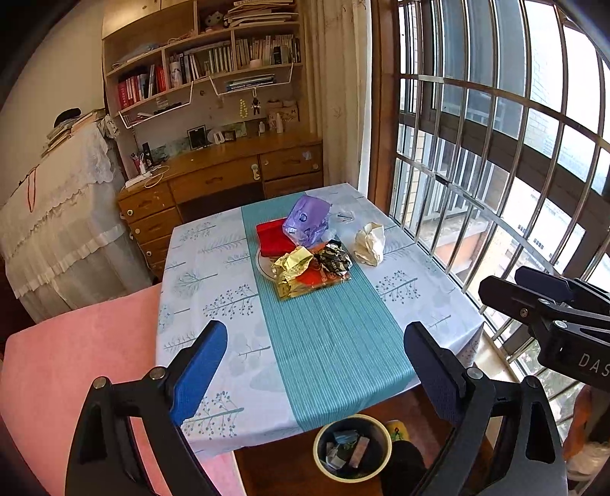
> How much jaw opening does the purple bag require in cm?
10.8 centimetres
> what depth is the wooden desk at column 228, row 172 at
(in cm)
112.7 centimetres
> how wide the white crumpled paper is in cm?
7.9 centimetres
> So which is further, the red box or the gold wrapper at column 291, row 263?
the red box
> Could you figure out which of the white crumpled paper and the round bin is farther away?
the round bin
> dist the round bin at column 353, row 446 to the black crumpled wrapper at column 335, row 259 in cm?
70.9 centimetres
